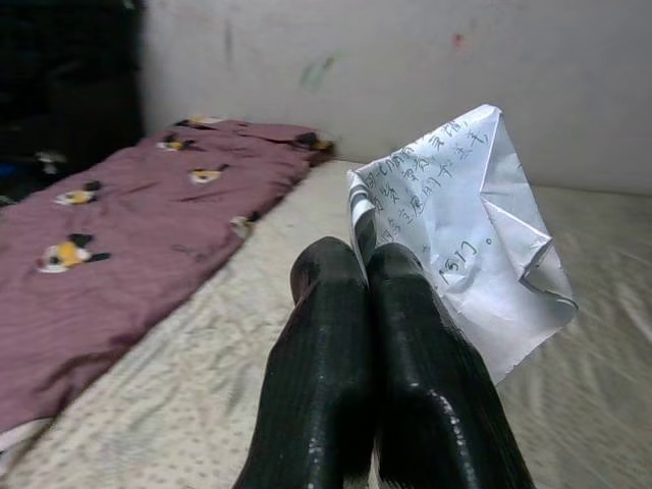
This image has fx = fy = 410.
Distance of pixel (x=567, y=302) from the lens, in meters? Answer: 0.105 m
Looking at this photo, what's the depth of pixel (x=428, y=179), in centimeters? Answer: 13.0 cm
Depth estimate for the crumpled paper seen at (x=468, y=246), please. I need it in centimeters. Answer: 12.3 cm
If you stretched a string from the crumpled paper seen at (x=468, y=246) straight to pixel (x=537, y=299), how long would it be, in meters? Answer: 0.024 m
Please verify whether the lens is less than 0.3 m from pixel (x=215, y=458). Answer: no
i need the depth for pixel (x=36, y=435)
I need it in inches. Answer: 19.6 in
